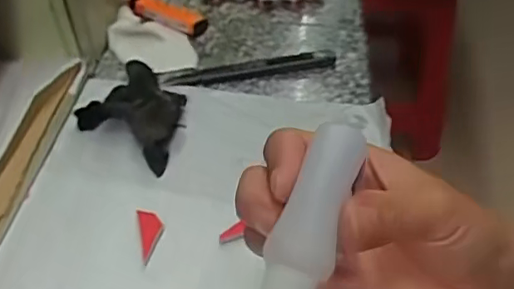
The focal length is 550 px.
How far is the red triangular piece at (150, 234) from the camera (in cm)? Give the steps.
Opposite edges: (137, 209), (145, 266)
Actual size ≈ 3.6 cm
Size in pixels = √((145 − 137)² + (266 − 209)²) = 58 px
Depth = focal length × actual size ÷ size in pixels = 550 × 3.6 ÷ 58 = 34.1 cm
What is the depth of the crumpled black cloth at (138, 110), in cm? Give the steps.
Opposite edges: (75, 110), (167, 166)
Actual size ≈ 7.7 cm
Size in pixels = √((167 − 75)² + (166 − 110)²) = 108 px
Depth = focal length × actual size ÷ size in pixels = 550 × 7.7 ÷ 108 = 39.2 cm
